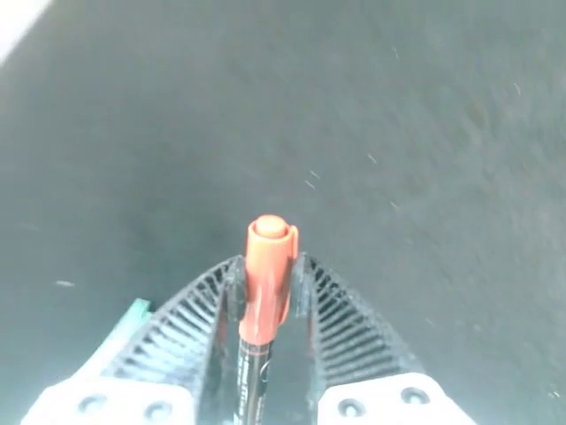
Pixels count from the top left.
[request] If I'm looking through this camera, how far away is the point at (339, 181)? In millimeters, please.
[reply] Roughly 246 millimeters.
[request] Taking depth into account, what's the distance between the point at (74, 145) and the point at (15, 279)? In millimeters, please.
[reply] Roughly 148 millimeters.
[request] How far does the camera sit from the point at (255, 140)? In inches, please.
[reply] Roughly 10.5 inches.
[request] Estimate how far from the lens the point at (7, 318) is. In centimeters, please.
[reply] Roughly 37.5 centimeters.
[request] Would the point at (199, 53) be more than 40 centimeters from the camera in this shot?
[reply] No.
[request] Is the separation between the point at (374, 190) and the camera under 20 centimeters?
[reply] No.
